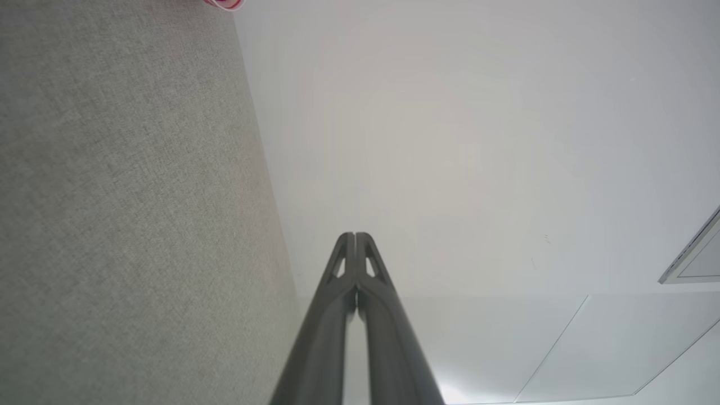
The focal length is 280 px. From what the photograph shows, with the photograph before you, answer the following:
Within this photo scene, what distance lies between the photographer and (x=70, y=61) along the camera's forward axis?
123 millimetres

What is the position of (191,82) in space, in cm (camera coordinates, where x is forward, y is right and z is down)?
(21.4, -13.0, -8.7)

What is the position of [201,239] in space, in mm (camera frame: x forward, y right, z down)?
(220, -125, 36)

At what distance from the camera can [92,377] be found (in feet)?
0.434

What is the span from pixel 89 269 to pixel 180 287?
70 millimetres

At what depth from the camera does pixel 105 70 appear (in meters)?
0.141

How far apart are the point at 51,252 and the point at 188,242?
0.089m

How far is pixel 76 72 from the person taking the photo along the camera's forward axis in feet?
0.414

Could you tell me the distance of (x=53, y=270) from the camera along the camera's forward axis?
4.58 inches

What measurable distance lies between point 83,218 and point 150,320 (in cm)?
7.7

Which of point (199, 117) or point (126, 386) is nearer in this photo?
point (126, 386)

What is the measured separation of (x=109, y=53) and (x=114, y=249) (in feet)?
0.347

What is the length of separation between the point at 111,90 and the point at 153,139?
36 millimetres

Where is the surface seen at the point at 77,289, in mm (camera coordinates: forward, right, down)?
(126, -134, 46)

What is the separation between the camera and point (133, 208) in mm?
157

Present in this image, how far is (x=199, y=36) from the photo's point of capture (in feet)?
0.745

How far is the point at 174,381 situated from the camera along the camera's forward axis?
0.189 m

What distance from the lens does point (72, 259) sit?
0.124 metres

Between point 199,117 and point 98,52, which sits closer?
point 98,52

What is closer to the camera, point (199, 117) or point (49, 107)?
point (49, 107)
